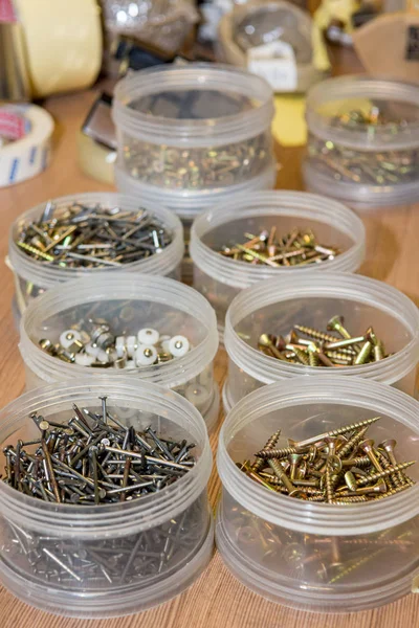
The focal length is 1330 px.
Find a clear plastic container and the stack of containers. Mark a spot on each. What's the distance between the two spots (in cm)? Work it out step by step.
Clear plastic container: pixel (128, 318), depth ≈ 72.3 cm
Stack of containers: pixel (193, 136), depth ≈ 79.0 cm
Difference across the image ≈ 11.3 cm
Depth difference = 79.0 - 72.3 = 6.7 cm
Straight-line distance = √(difference across the image² + depth difference²) = √(11.3² + 6.7²) = 13.1 cm
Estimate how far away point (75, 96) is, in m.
1.039
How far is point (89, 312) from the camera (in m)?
0.718
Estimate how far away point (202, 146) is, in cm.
79.3
